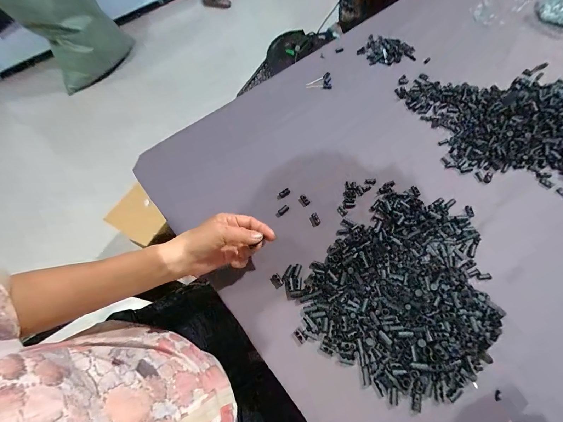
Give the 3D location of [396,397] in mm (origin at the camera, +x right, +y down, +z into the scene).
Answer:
(132, 215, 303)

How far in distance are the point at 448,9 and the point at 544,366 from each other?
799mm

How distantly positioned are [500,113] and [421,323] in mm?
405

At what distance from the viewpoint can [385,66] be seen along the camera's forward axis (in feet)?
1.950

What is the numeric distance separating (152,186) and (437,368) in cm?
58.9

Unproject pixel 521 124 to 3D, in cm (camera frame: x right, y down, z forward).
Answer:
(41.1, -14.9, 44.8)

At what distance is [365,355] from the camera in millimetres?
323

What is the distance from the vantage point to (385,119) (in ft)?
1.752

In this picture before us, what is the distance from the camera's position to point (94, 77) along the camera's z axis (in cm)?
169.0

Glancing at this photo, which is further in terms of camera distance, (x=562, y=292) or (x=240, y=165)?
(x=240, y=165)

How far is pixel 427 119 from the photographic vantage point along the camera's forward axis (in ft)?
1.673

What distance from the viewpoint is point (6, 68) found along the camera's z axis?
5.168ft

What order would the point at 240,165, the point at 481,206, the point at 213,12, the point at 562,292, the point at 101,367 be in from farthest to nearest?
1. the point at 213,12
2. the point at 240,165
3. the point at 481,206
4. the point at 562,292
5. the point at 101,367

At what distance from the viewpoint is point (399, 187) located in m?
0.435

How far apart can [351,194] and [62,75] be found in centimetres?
212.2

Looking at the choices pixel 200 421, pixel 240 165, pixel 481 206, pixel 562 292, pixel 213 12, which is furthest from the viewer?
pixel 213 12

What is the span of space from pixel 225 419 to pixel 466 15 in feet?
3.236

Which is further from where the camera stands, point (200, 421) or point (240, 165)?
point (240, 165)

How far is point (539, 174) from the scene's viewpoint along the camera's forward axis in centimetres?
43.7

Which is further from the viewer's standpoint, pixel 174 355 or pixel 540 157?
pixel 540 157

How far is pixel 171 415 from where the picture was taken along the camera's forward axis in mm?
272

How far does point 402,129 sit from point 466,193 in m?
0.171

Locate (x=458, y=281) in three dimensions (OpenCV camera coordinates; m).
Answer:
(0.235, 0.094, 0.350)
